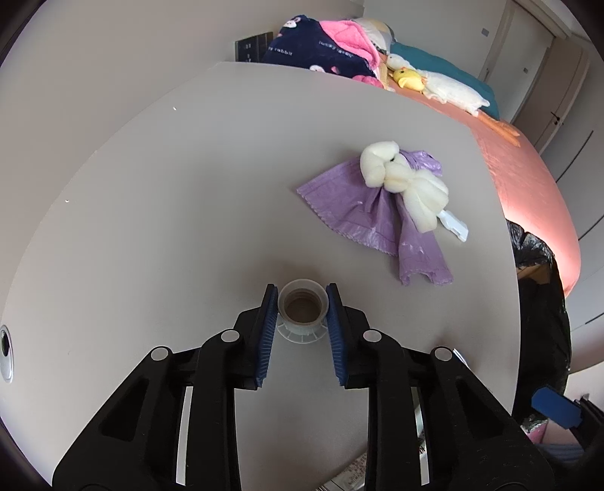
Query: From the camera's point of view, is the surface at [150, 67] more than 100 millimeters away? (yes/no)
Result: yes
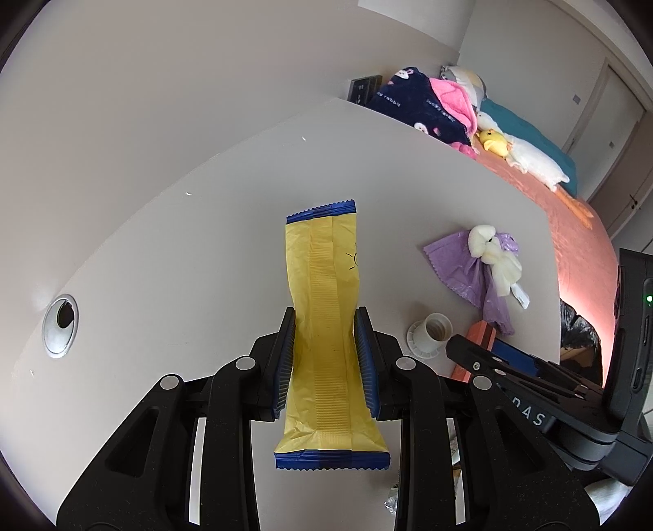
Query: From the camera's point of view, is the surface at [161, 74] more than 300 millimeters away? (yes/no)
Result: no
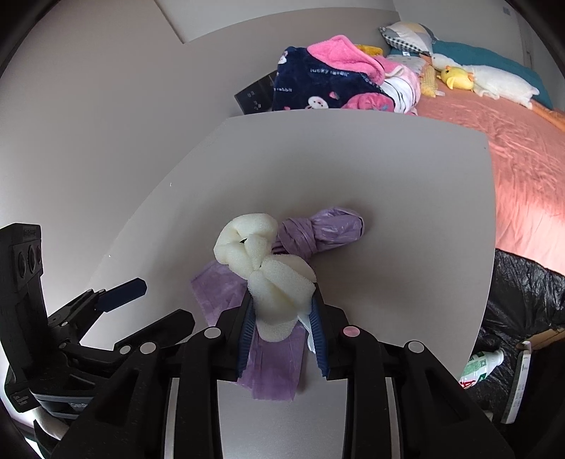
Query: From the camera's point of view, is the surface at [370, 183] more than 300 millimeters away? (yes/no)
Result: no
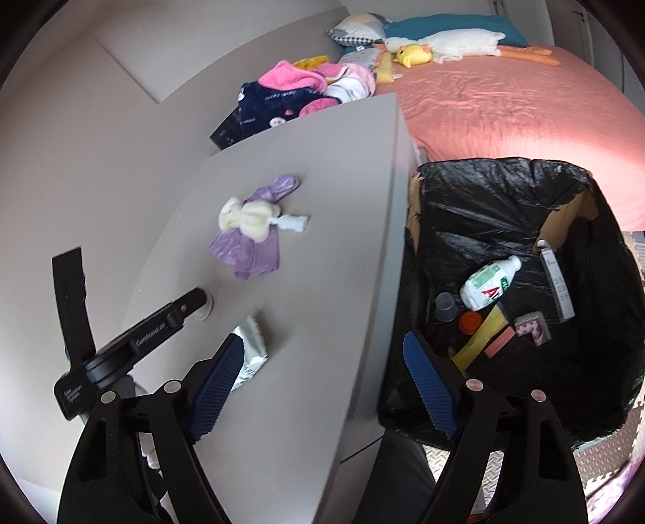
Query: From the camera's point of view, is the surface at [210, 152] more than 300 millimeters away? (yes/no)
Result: yes
